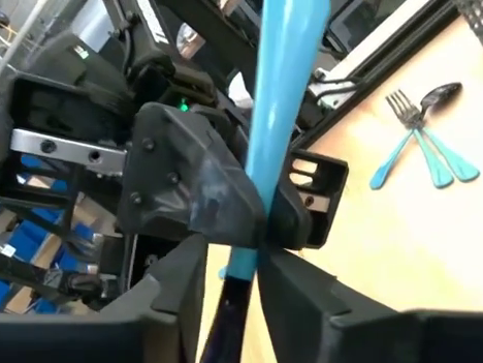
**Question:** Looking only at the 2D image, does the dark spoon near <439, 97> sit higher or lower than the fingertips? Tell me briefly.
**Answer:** In the 2D image, the dark spoon near <439, 97> appears higher than the fingertips.

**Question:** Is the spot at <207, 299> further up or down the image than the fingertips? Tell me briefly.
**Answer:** The spot at <207, 299> is further down in the image.

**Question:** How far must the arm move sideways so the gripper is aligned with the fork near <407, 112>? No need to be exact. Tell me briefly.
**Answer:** Maybe 25cm to the right.

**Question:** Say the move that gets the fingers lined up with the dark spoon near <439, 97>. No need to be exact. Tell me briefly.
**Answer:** Slide 28cm to the right and 2cm up.

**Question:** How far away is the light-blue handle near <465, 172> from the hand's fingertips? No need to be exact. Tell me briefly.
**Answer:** 33cm, roughly.

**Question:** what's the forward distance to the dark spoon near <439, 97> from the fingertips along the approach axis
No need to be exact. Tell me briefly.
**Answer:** 32cm along the approach axis.

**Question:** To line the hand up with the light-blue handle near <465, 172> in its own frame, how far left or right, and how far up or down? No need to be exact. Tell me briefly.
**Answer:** It's 25cm to the right and 4cm down.

